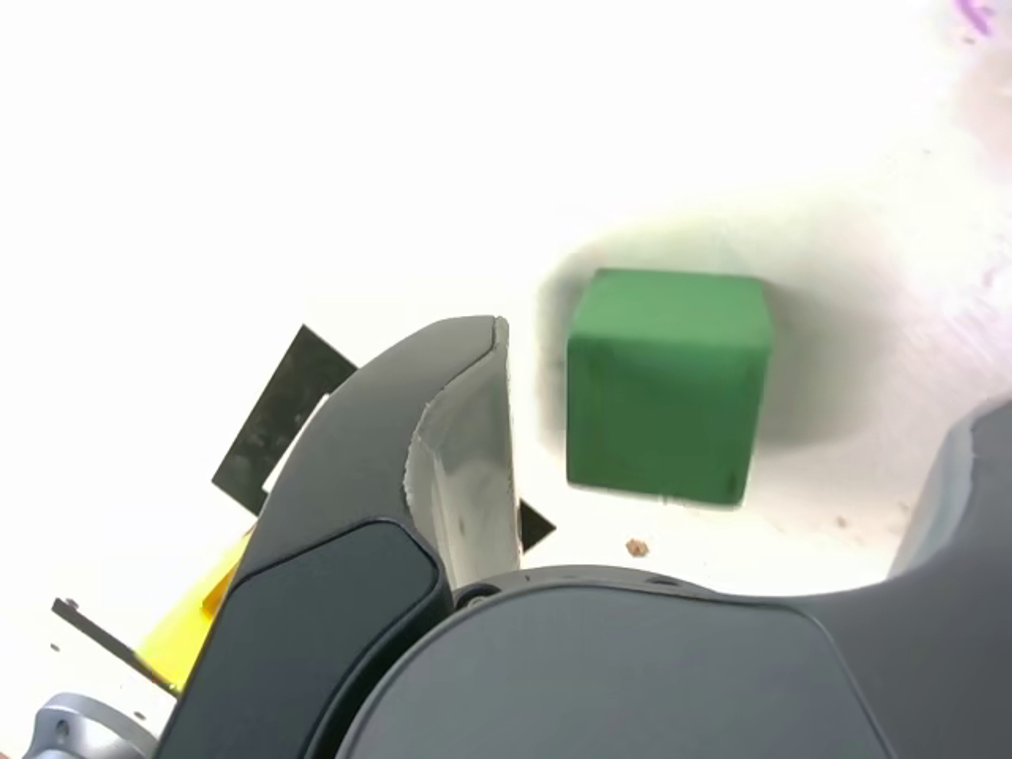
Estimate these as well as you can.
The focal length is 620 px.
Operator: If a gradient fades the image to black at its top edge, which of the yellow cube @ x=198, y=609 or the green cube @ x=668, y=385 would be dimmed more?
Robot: The green cube.
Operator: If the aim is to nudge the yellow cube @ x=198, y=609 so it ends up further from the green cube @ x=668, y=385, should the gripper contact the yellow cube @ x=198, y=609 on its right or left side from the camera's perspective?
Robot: Right.
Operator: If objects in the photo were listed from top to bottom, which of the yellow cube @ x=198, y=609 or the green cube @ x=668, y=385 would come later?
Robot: The yellow cube.
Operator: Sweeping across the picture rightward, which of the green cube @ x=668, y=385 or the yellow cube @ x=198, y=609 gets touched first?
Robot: The yellow cube.
